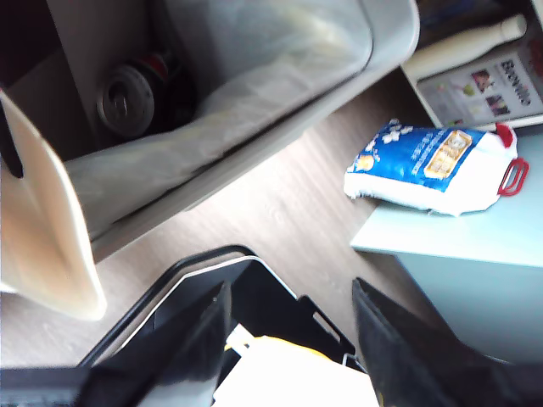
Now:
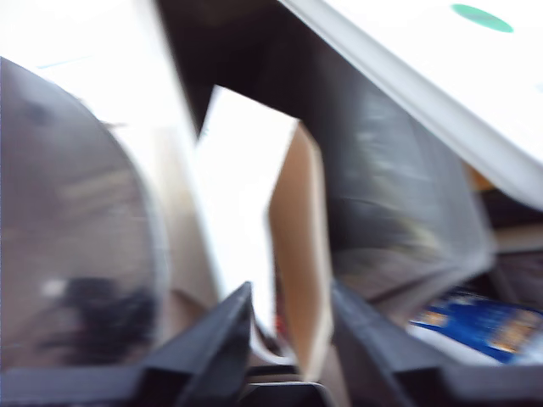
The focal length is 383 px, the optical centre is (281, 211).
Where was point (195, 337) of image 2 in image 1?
on the gripper
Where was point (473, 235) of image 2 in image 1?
[388, 11]
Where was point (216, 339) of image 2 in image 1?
on the gripper
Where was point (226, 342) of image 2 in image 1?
on the gripper
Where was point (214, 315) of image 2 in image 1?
on the gripper
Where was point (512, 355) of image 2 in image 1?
[441, 179]
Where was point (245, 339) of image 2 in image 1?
on the gripper
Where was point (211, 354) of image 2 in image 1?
on the gripper
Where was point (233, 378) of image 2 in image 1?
on the gripper
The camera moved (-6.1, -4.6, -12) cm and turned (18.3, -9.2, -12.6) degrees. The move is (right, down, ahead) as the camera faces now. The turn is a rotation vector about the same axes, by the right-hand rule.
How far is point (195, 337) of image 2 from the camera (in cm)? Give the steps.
Match in image 1: it moves with the camera, so can't triangulate
Depth ≈ 9.1 cm
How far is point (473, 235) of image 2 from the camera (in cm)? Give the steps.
Match in image 1: (388, 11)
Lens distortion: small
Without the rotation = (388, 11) rotated by (-18.3, 9.2, 12.6) degrees = (471, 173)
Disparity in y = 173 - 235 = -62 px
Pixels from centre = 173 - 211 = -38 px
Depth = (focal length * move down - pixels from centre * move ahead) / disparity = (383 * (-4.6) - (-38) * (-12)) / (-62) = (-1761.8 - 456) / (-62) = -2217.8 / (-62) = 35.8 cm
